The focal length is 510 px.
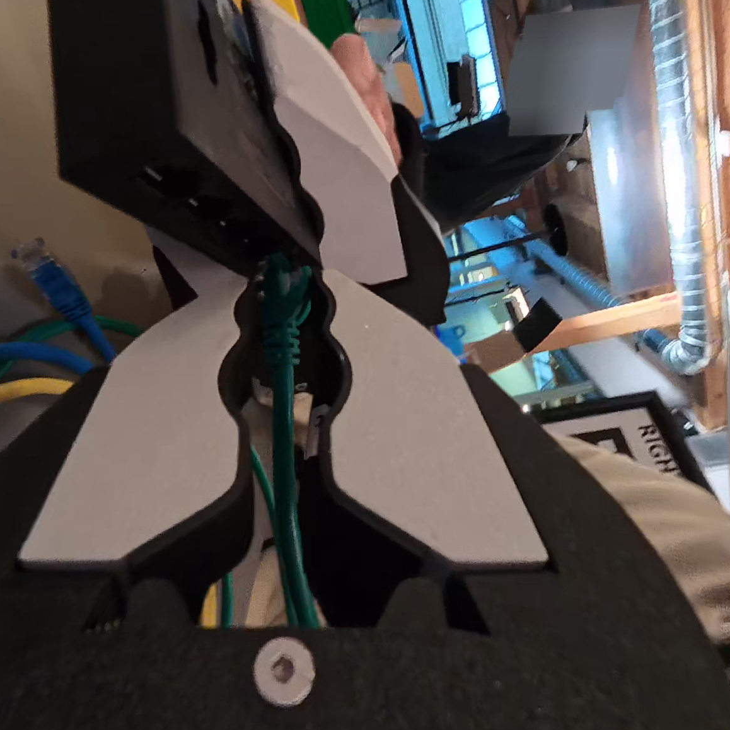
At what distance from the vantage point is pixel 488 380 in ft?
0.315

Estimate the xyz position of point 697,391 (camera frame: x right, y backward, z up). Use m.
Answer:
(2.720, -4.853, -0.162)

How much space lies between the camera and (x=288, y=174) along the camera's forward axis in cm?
12.7

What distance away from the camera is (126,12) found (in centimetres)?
7.2

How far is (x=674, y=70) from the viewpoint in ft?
10.947

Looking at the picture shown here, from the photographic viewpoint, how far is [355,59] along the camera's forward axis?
0.457ft

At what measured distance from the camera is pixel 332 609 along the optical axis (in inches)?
6.84

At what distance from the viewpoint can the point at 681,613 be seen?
66 millimetres

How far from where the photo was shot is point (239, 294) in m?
0.111

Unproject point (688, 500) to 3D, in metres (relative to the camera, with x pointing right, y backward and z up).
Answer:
(0.234, -0.438, -0.097)

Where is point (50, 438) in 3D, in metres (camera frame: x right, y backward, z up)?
(-0.050, -0.074, -0.011)

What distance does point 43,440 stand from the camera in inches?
2.88

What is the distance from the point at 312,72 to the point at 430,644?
11.6 cm
